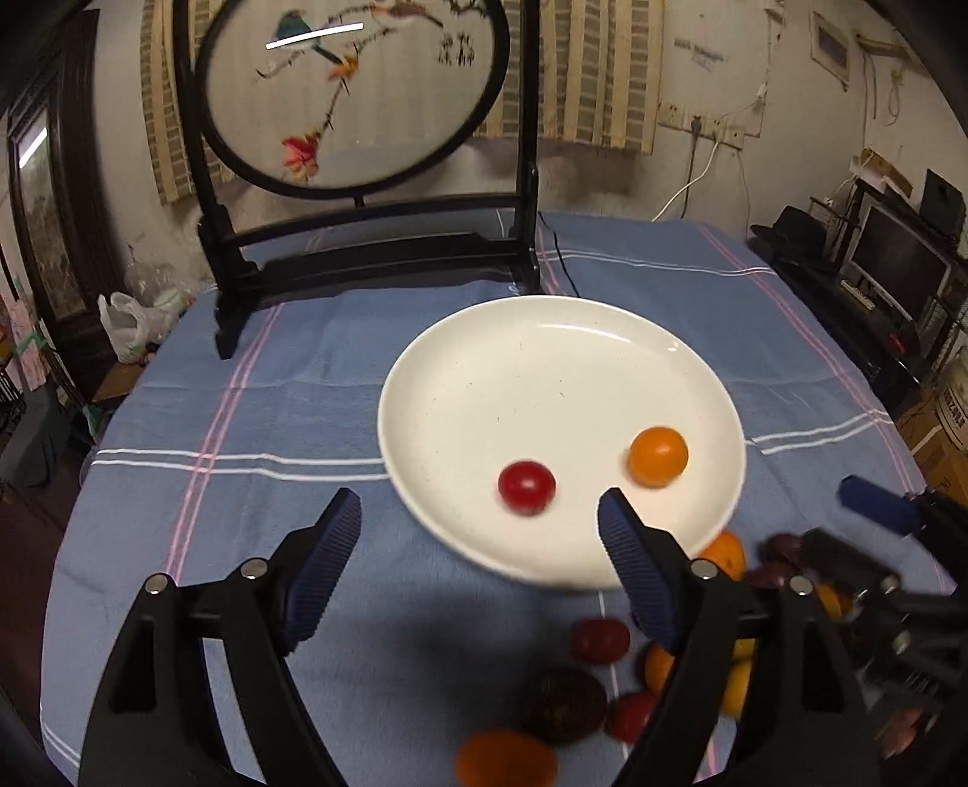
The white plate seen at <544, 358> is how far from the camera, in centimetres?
31.0
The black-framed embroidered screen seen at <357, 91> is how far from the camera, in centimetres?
23.8
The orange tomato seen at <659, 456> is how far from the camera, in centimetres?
20.2
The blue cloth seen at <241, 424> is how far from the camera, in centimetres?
26.7
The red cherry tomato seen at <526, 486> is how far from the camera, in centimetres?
19.9
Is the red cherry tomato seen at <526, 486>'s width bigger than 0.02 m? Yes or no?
Yes
